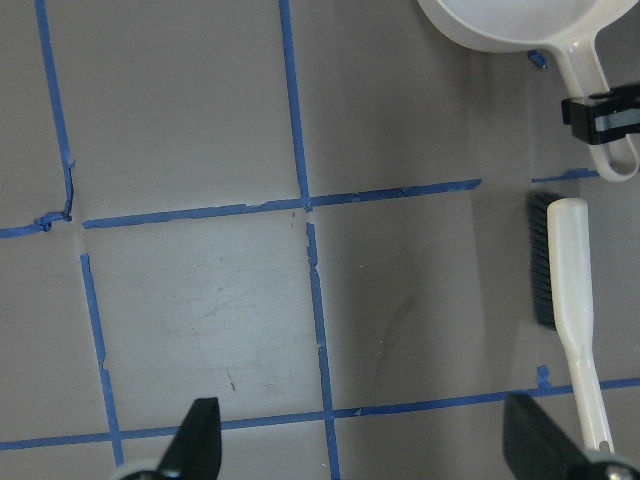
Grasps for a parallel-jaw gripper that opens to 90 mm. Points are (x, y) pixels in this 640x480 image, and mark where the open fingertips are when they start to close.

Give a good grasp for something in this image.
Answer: [[528, 327], [600, 321]]

